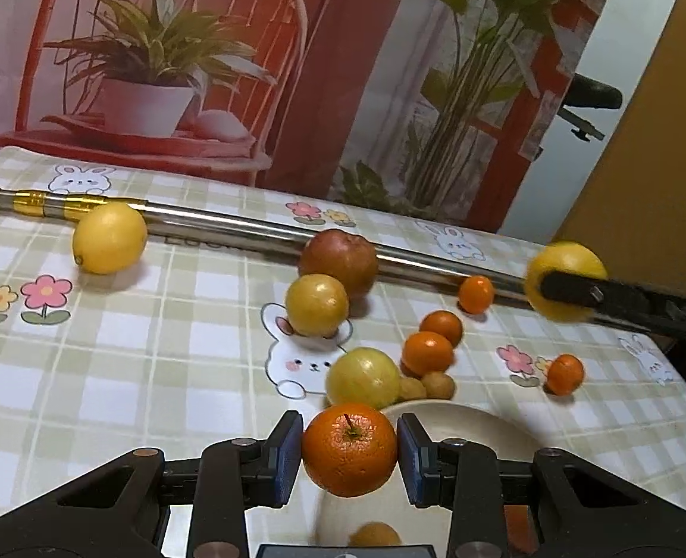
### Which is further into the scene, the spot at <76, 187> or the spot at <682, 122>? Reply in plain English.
Looks like the spot at <682, 122>.

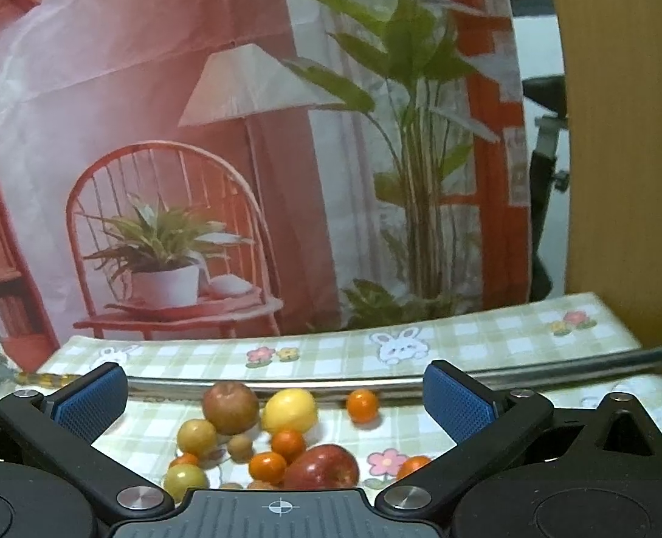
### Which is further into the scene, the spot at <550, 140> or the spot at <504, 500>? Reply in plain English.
Looks like the spot at <550, 140>.

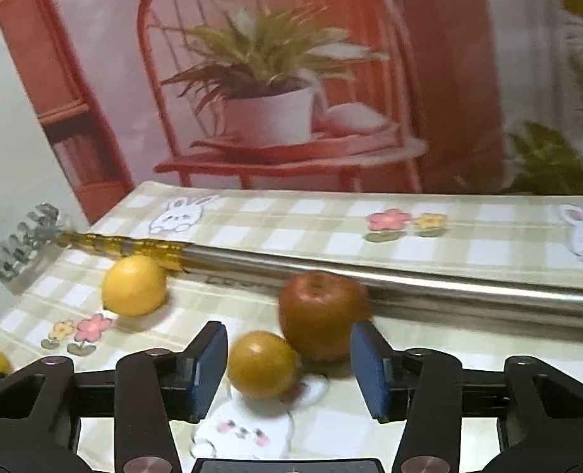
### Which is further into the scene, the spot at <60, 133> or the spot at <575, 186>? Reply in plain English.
Looks like the spot at <60, 133>.

